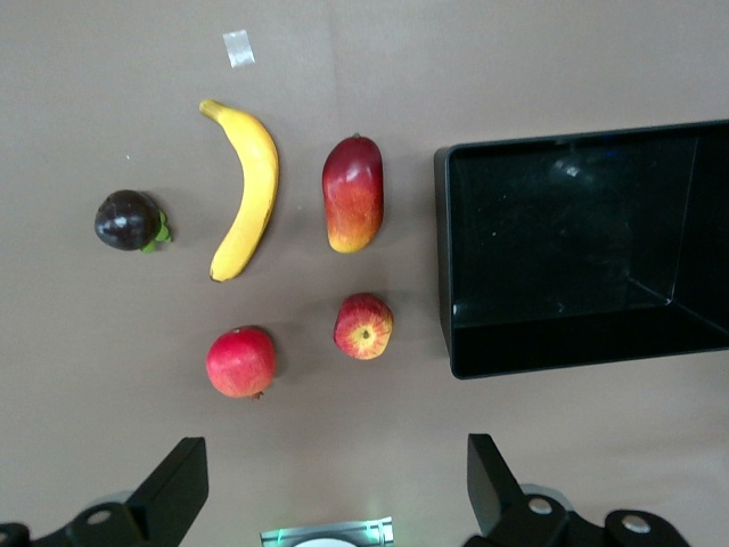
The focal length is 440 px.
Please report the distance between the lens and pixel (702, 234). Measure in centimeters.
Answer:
Roughly 50.8 centimeters from the viewpoint.
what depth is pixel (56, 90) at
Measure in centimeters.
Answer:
Pixel (56, 90) sits about 43.9 centimeters away.
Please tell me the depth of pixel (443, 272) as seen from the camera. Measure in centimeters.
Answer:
48.3 centimeters or so.
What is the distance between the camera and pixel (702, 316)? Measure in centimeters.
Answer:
Somewhere near 51.8 centimeters.
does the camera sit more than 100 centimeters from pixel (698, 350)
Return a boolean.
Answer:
False
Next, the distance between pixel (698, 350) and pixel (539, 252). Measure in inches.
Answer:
Looks like 7.6 inches.
